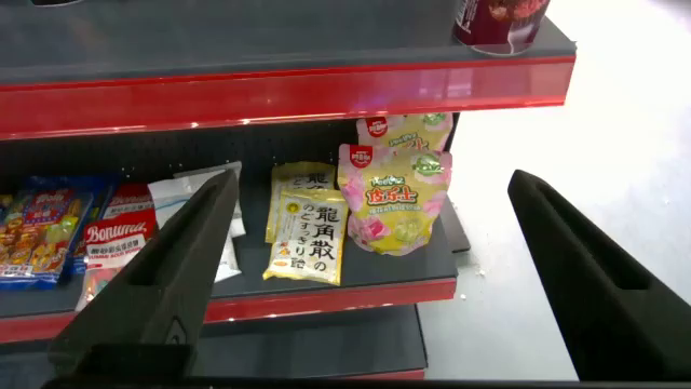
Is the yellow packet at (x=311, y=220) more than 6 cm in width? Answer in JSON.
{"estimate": true}
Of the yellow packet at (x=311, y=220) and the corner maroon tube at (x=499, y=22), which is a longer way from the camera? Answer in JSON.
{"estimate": "yellow packet"}
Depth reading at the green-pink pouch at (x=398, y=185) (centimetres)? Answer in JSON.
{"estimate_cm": 54.0}
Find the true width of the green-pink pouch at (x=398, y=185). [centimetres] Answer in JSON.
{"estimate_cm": 15.6}
